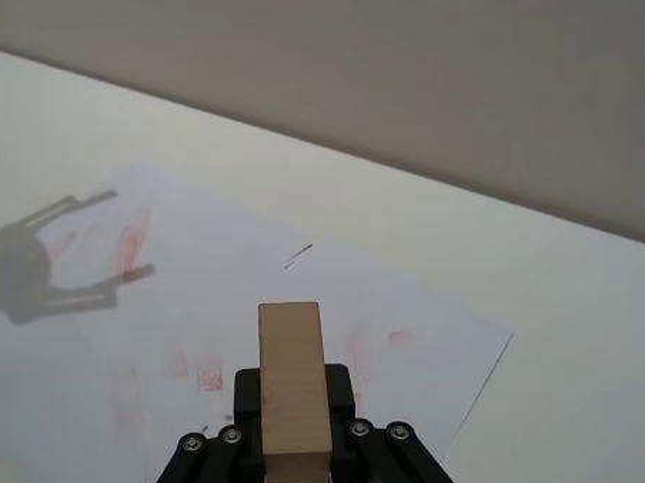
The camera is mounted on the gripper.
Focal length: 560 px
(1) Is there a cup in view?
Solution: No, there is no cup in view.
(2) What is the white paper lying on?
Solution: The paper is lying on a white surface.
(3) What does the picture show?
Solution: A black gripper holds a light wooden block above white paper with reddish smudges and a few dark marks, with a gripper-shaped shadow on the left.
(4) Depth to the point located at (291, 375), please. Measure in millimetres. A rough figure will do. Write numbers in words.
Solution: One hundred fifty-four millimetres.
